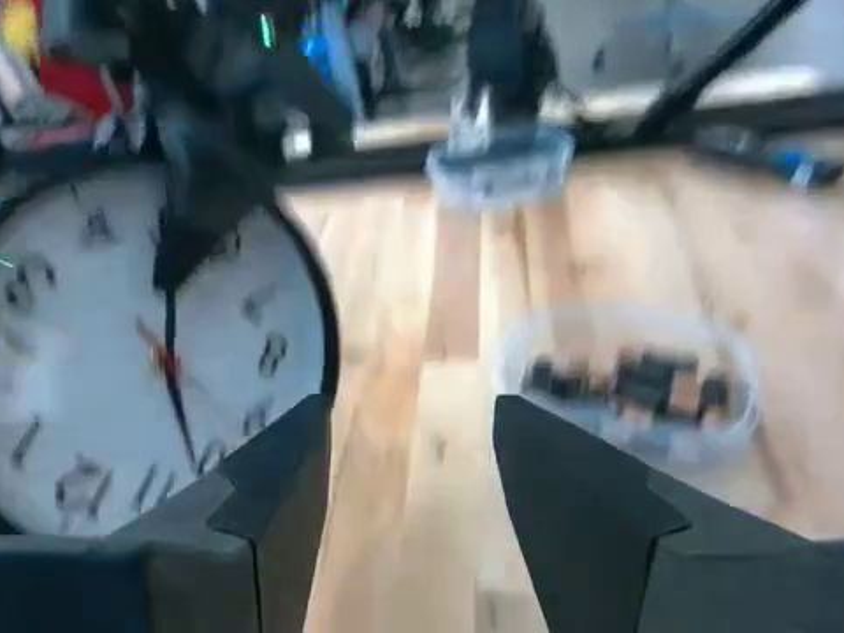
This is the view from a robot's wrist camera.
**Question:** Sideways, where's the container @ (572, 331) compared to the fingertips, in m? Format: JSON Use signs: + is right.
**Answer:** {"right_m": 0.145}

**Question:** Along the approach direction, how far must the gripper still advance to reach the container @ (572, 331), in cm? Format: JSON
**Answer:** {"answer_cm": 31.1}

